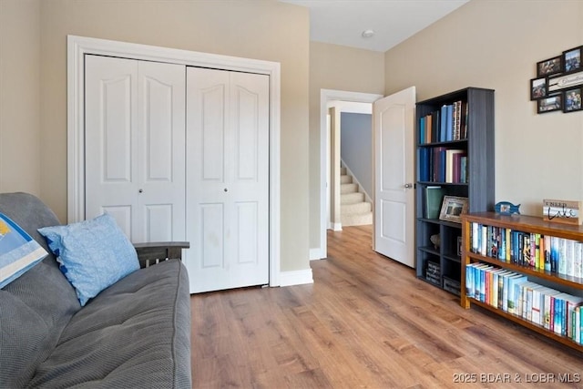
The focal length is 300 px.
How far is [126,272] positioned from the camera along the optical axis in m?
1.62

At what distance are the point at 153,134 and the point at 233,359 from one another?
174cm

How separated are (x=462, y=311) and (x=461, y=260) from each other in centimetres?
41

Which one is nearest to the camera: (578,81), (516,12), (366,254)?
(578,81)

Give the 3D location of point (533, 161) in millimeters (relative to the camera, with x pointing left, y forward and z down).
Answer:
(-1814, 2236, -246)

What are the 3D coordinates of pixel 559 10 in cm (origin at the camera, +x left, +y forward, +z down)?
(-186, 206, -127)

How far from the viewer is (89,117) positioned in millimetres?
2193

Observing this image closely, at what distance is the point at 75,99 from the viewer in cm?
214

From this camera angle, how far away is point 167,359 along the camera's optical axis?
83cm

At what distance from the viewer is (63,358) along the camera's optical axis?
943 mm

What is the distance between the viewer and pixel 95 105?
2201 mm

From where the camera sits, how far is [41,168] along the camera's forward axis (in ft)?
6.87

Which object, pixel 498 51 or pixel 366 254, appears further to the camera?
pixel 366 254

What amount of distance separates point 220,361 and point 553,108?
2721mm

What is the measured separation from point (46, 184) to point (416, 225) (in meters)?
3.21

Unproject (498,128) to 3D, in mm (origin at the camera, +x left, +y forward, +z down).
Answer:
(-1725, 2482, -546)

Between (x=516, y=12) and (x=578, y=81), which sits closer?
(x=578, y=81)

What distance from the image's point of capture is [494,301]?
2070 mm

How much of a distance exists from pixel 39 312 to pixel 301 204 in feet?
6.63

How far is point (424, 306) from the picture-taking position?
2303 millimetres

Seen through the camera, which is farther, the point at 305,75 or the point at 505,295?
the point at 305,75

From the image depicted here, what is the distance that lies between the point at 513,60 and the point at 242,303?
114 inches

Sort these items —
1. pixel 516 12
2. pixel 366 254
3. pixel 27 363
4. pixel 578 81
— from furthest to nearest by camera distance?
pixel 366 254 > pixel 516 12 > pixel 578 81 > pixel 27 363
